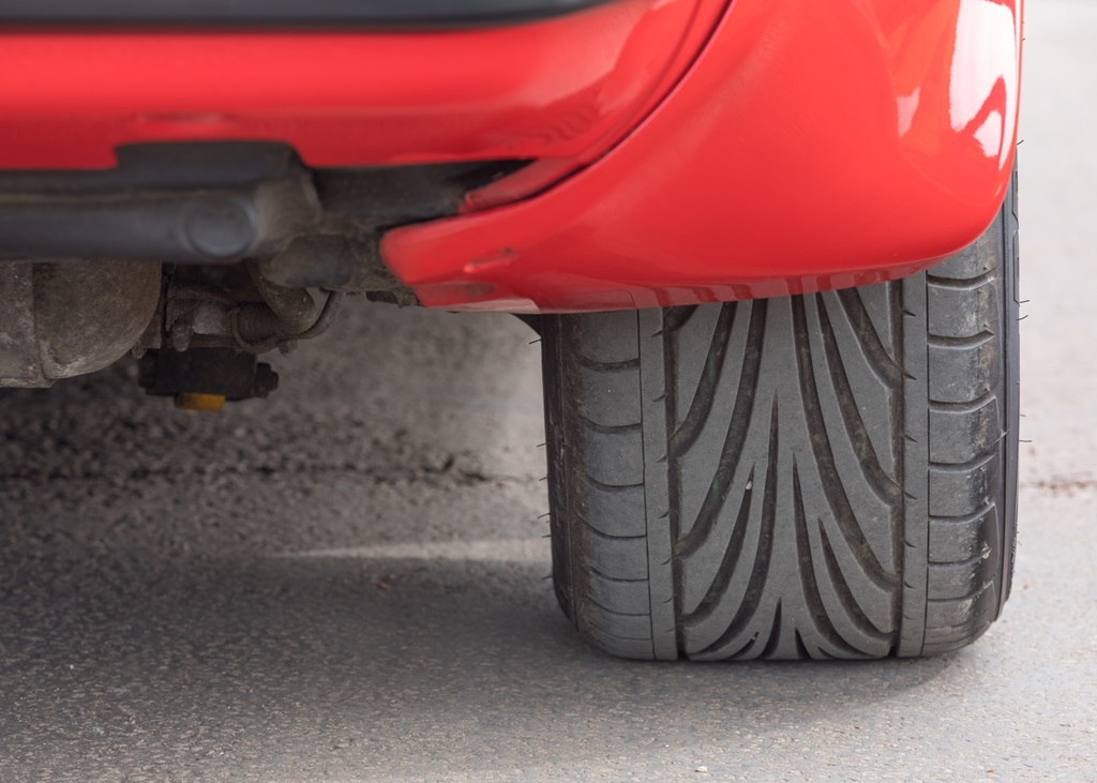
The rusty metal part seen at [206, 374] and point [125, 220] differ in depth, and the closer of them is point [125, 220].
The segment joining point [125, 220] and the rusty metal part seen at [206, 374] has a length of 272 millimetres.
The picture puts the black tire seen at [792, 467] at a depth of 925 millimetres.
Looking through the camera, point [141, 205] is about 745 millimetres away.
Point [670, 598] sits 951 millimetres from the camera.
